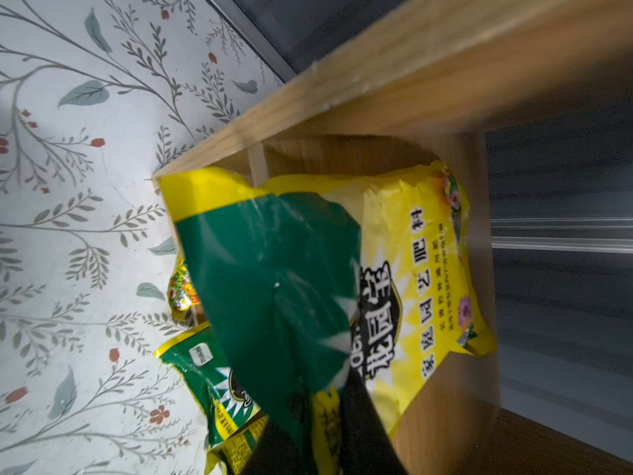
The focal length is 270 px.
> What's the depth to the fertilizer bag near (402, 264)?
It's roughly 0.113 m from the lens.
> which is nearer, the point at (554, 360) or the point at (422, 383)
The point at (422, 383) is the nearer one.
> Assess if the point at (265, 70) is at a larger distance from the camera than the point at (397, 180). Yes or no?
yes
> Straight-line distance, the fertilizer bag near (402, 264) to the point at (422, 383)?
Straight line: 0.057 m.
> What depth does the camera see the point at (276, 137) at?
Depth: 0.094 m.
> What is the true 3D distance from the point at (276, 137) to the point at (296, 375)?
Approximately 0.071 m.
